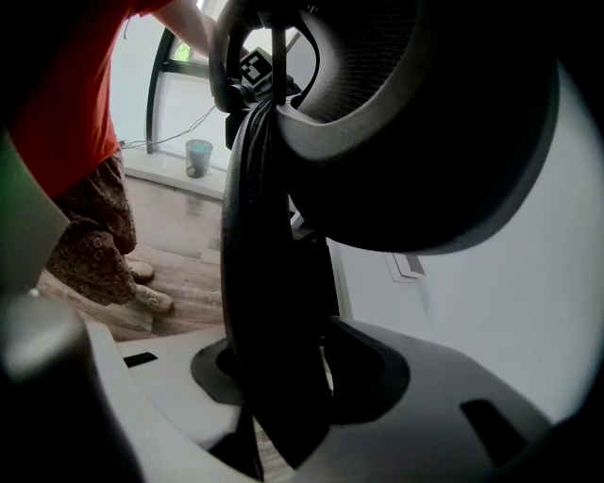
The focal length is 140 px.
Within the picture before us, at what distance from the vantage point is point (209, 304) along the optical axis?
29.06 inches

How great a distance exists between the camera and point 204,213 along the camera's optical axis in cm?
104.5

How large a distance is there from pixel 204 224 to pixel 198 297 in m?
0.567

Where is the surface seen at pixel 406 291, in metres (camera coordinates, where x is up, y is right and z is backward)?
(-0.191, 0.385, -0.444)

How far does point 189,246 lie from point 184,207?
38.7cm

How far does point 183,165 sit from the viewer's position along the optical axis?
1.026 meters

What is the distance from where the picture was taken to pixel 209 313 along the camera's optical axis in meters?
0.712

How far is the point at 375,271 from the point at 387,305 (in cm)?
11.4

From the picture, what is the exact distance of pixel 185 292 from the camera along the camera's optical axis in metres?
0.694

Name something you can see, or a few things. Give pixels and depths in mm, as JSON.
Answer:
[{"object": "small bucket", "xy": [197, 157], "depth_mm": 928}]

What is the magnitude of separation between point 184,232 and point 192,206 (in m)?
0.280

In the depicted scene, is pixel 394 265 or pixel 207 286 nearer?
pixel 394 265

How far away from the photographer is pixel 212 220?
1063 millimetres

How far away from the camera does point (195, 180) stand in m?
1.044

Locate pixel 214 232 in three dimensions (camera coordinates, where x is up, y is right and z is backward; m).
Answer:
(0.063, -0.688, -1.016)

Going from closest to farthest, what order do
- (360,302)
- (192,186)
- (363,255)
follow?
(360,302)
(363,255)
(192,186)

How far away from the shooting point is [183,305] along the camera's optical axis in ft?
2.138

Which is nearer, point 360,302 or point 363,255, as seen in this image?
point 360,302
